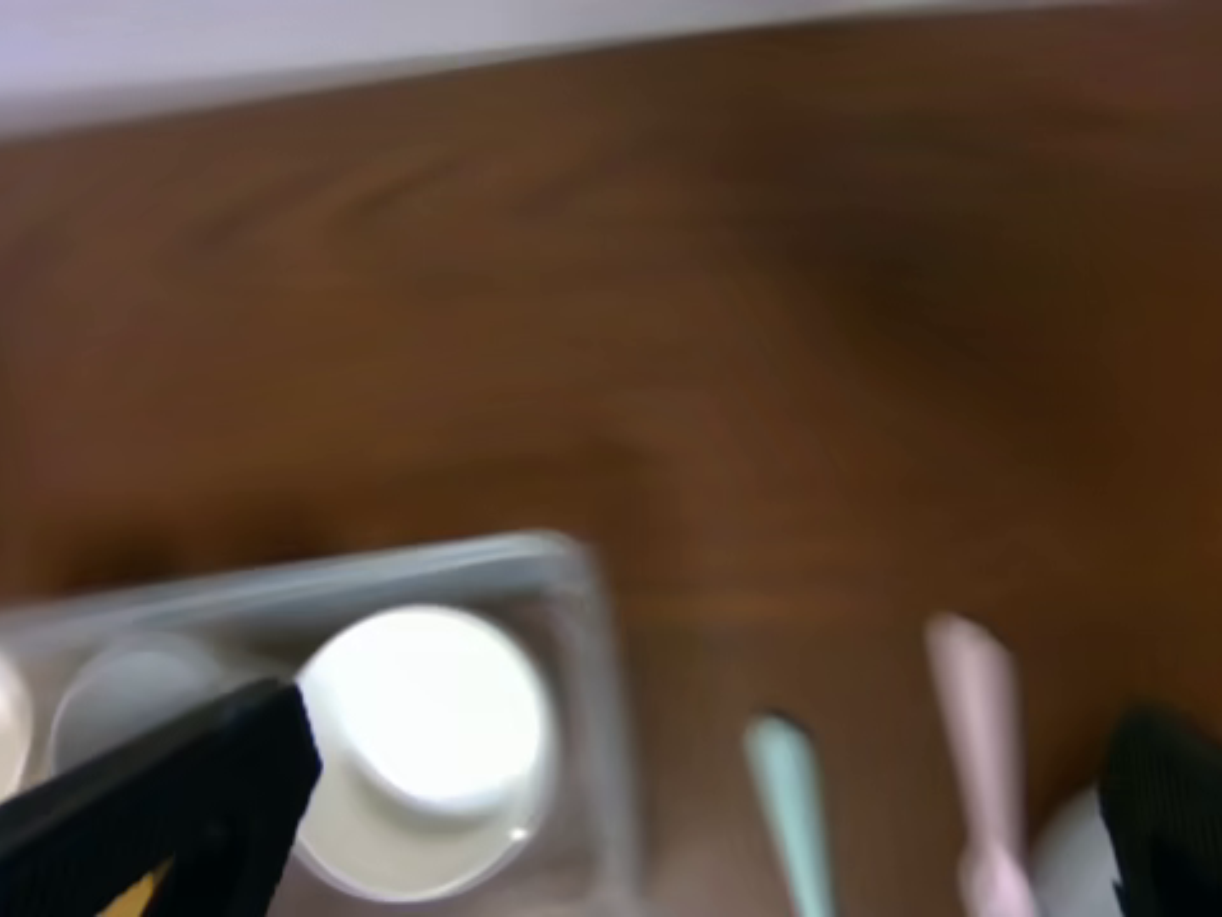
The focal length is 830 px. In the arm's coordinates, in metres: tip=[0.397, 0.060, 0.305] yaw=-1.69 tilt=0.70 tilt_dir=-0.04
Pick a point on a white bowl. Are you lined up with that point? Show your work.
White bowl: pixel (423, 683)
Spot straight below the gripper: (741, 699)
Error right in the picture ≈ -0.153 m
Error up in the picture ≈ 0.006 m
Picture right, in the arm's axes = (cos(yaw), sin(yaw)) = (cos(-1.69), sin(-1.69)) = (-0.119, -0.993)
Picture up, in the arm's axes = (-sin(yaw), cos(yaw)) = (0.993, -0.119)
Move = error right × picture right + error up × picture up = -0.153 × (-0.119, -0.993) + 0.006 × (0.993, -0.119) = (0.024, 0.151) m
Goal = tip + move = (0.397, 0.060) + (0.024, 0.151) = (0.421, 0.211) m
Length of the move = √(0.024² + 0.151²) = 0.153 m
Lined up (within 0.02 m)? 0.153 ≥ 0.02, so no
